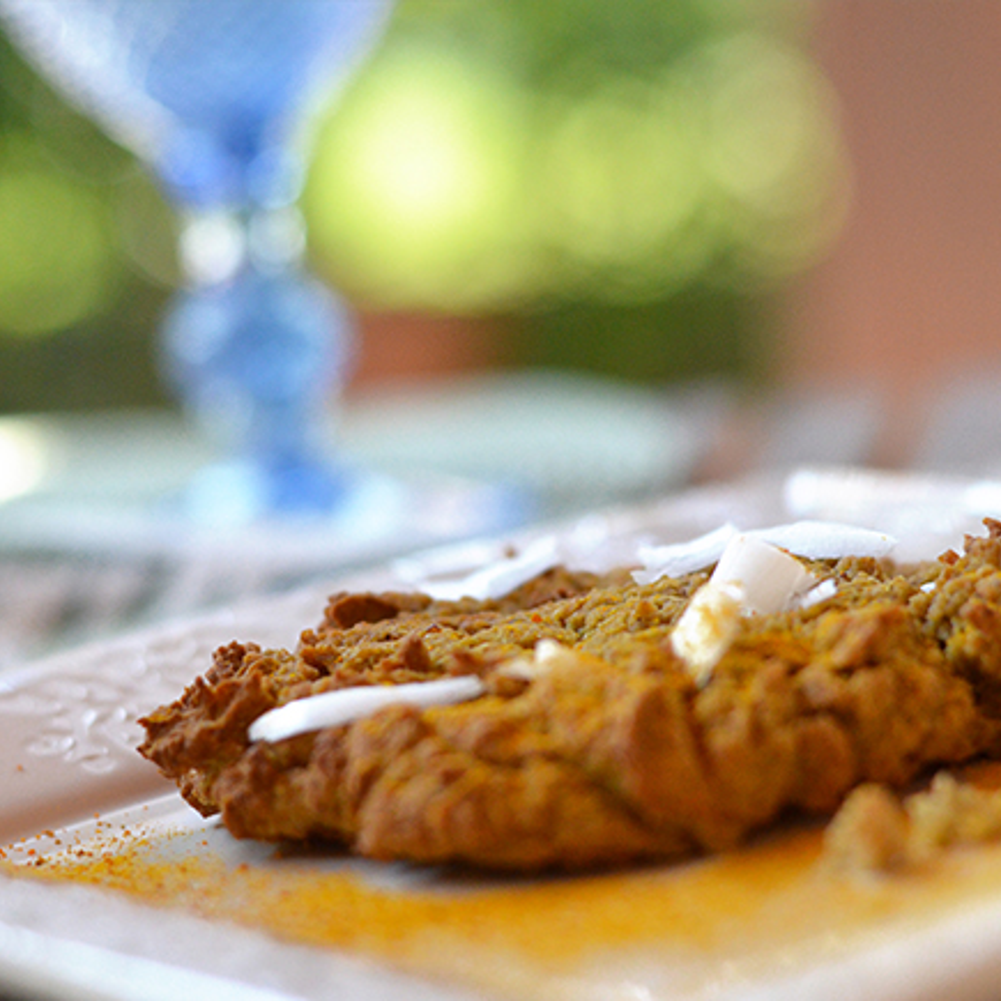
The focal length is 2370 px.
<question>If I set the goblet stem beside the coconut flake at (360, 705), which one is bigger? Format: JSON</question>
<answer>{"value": "goblet stem"}</answer>
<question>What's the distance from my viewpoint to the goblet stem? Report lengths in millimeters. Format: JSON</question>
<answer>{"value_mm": 491}</answer>
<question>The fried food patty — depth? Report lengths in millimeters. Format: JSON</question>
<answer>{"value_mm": 229}</answer>
